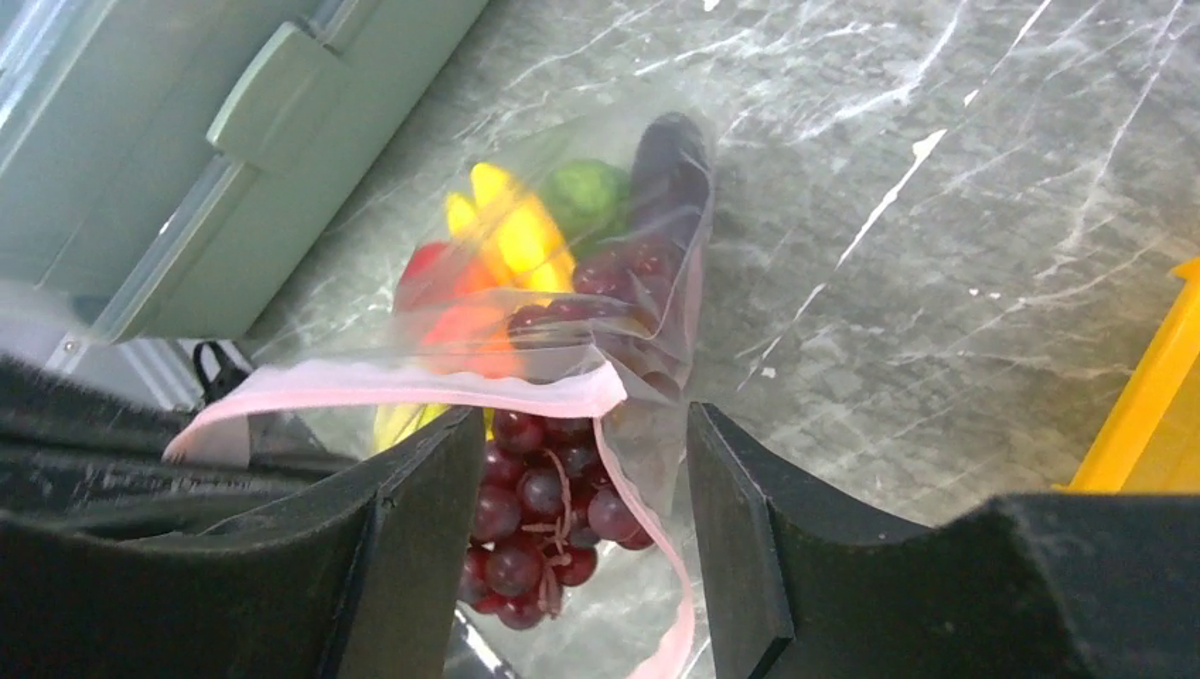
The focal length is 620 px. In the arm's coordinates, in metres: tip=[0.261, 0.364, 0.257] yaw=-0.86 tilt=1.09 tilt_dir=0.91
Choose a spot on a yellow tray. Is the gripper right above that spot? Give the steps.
Yellow tray: pixel (1163, 395)
Where the gripper would land: (587, 413)
Offset right in the picture ≈ 0.188 m
Offset up in the picture ≈ 0.015 m
Picture right, in the arm's axes = (cos(yaw), sin(yaw)) = (cos(-0.86), sin(-0.86)) = (0.652, -0.758)
Picture up, in the arm's axes = (-sin(yaw), cos(yaw)) = (0.758, 0.652)
Move = offset right × picture right + offset up × picture up = 0.188 × (0.652, -0.758) + 0.015 × (0.758, 0.652) = (0.134, -0.133) m
Target = tip + move = (0.261, 0.364) + (0.134, -0.133) = (0.395, 0.231) m
Distance to move = √(0.134² + (-0.133)²) = 0.189 m
Lined up (within 0.02 m)? 0.189 ≥ 0.02, so no
